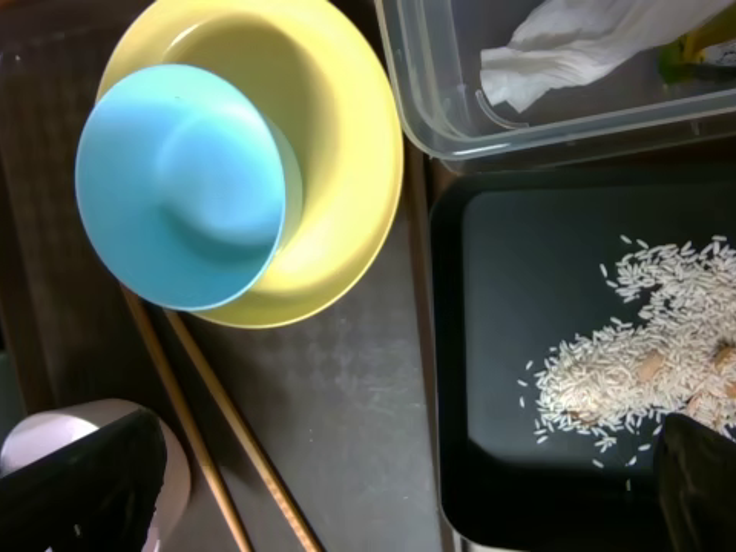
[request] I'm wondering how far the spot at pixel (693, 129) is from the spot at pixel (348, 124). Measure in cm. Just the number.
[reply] 16.7
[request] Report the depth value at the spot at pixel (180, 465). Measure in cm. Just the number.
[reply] 33.2
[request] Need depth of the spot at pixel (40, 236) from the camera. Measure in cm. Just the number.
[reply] 34.7
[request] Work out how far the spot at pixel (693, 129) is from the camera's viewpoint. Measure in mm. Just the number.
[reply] 216
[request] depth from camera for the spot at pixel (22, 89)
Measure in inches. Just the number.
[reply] 13.0
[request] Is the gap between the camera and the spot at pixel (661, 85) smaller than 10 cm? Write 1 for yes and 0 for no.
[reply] 0
